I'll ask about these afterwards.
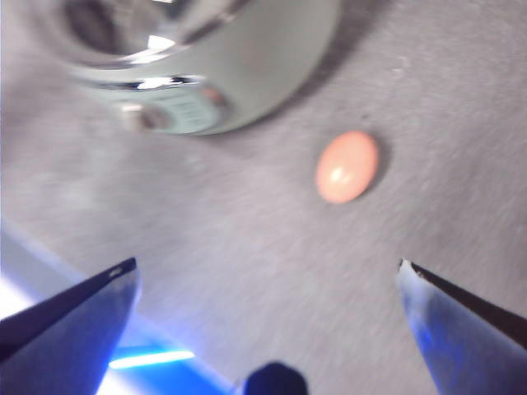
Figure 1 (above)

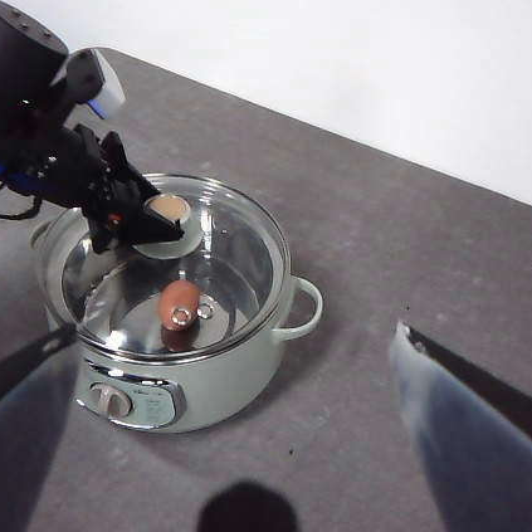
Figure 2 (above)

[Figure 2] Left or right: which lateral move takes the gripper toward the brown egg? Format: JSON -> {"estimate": "left"}
